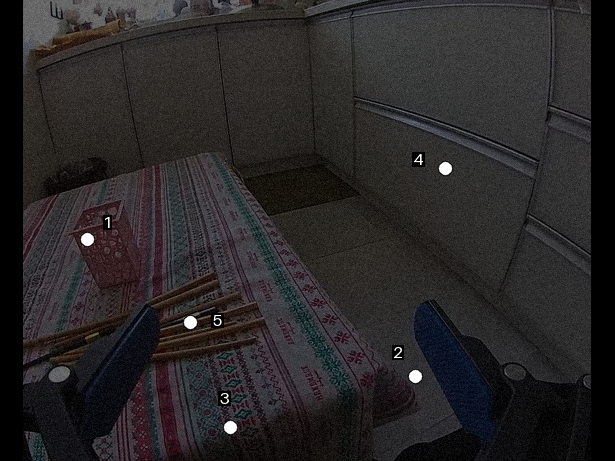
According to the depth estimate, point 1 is 344 mm from the camera.
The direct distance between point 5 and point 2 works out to 484 mm.
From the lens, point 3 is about 227 mm away.
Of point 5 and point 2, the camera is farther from point 2.
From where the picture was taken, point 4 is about 733 mm away.
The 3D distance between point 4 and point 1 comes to 761 mm.
